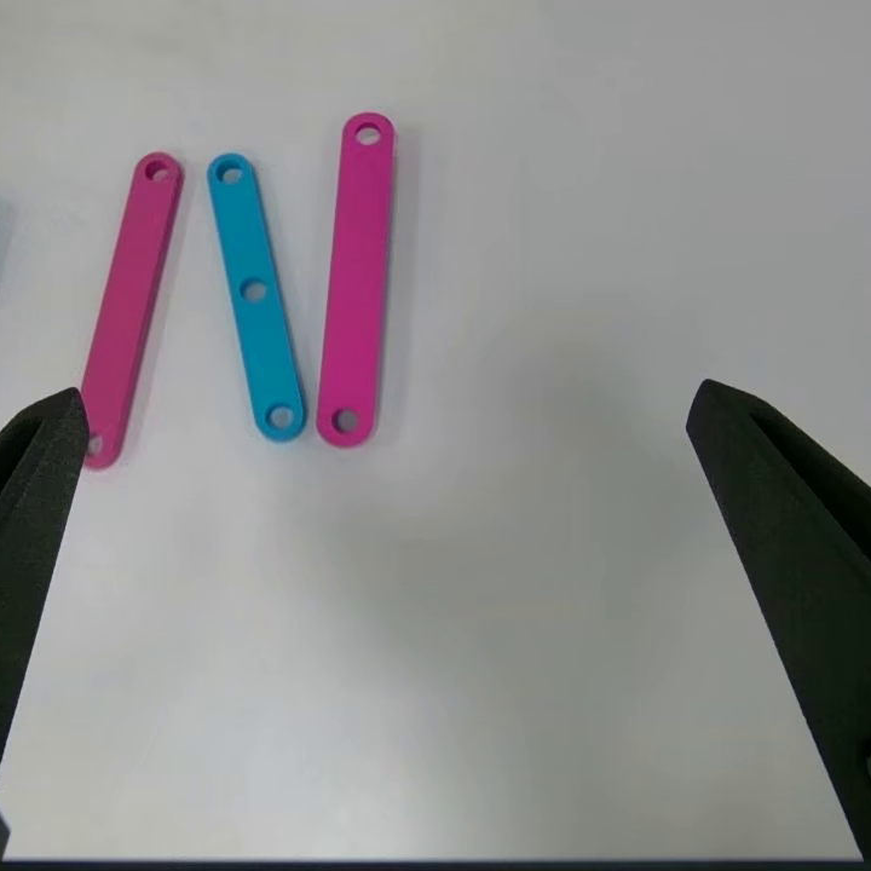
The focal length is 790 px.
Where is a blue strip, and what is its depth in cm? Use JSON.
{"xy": [232, 177], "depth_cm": 31.1}
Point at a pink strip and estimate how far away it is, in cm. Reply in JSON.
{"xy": [157, 173], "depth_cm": 31.6}
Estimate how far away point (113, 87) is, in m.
0.33
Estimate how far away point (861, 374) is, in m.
0.27
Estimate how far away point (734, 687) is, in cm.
24.6
